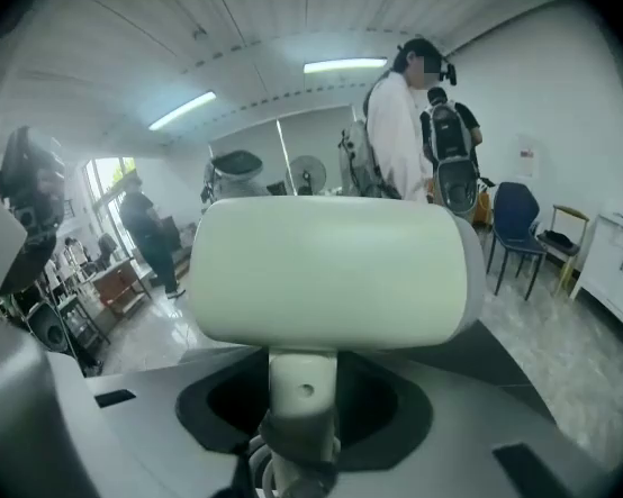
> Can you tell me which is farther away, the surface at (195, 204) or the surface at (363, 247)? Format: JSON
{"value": "surface at (195, 204)"}
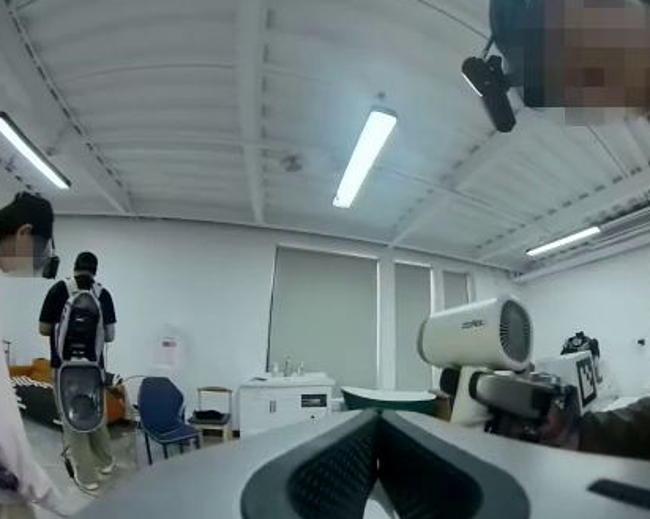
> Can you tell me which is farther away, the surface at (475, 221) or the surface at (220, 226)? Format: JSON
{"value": "surface at (220, 226)"}
